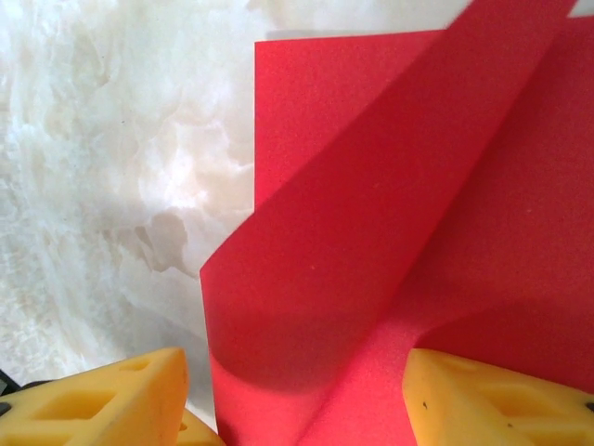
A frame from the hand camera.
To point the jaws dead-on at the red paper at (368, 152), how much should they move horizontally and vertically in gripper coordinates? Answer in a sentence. The sideways and vertical offset from the gripper's axis to the red paper at (368, 152) is 1.6 centimetres right and 5.1 centimetres up.
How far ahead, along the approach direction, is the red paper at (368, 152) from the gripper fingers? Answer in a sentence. The approach-axis offset between the TCP and the red paper at (368, 152) is 1.7 centimetres.
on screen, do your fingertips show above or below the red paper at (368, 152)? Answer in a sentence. In the image, the fingertips are below the red paper at (368, 152).
